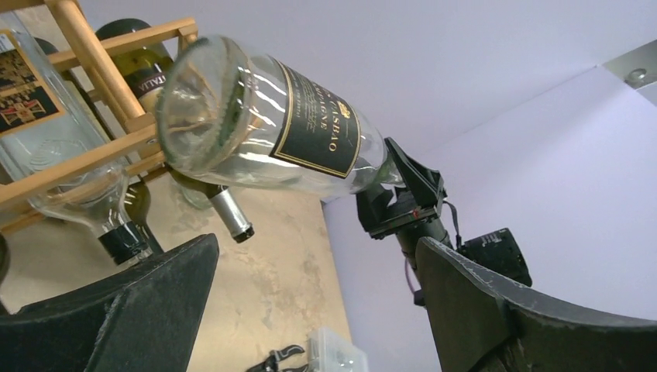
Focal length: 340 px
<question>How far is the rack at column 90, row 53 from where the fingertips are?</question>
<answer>23.3 centimeters</answer>
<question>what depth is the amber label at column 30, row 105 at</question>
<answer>25.0 centimeters</answer>
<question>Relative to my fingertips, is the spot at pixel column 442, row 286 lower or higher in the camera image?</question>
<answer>lower</answer>
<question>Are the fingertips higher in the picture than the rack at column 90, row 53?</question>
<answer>no</answer>
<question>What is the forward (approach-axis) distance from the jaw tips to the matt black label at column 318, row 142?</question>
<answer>8.7 centimeters</answer>
